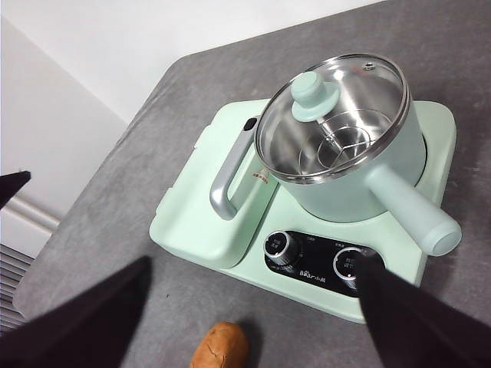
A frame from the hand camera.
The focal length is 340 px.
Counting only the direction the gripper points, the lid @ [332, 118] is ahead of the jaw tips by 23.5 cm.
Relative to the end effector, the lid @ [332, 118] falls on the right.
